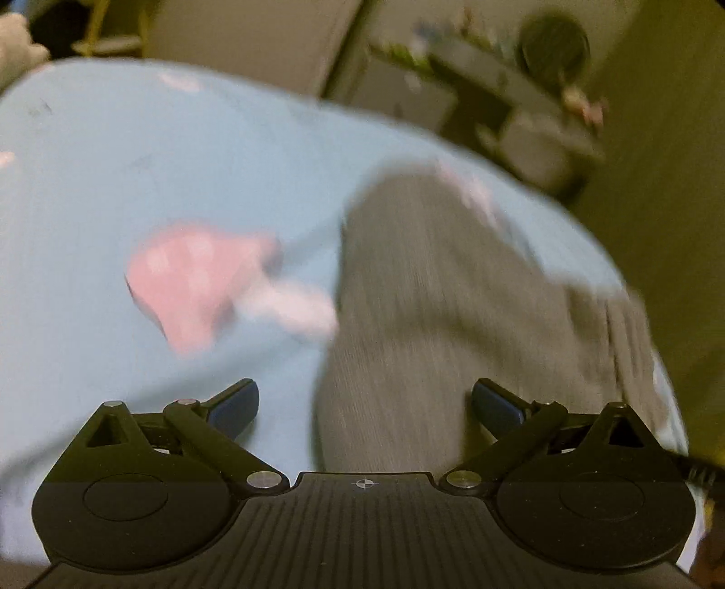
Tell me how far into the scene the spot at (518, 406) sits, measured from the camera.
Estimated at 4.1 in.
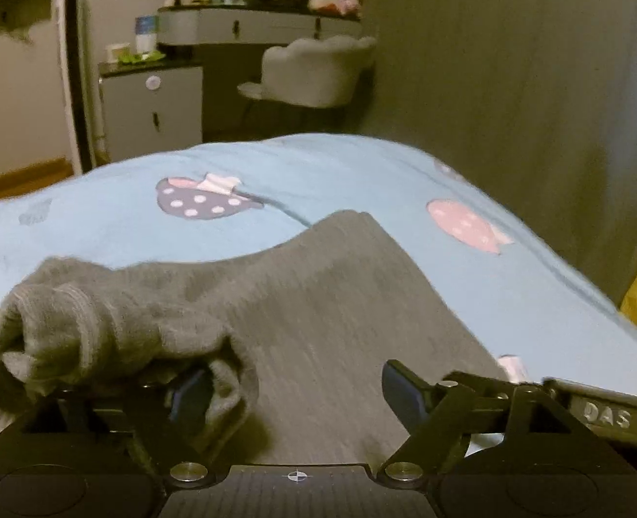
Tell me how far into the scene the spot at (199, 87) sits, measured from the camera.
Estimated at 49.9 in.
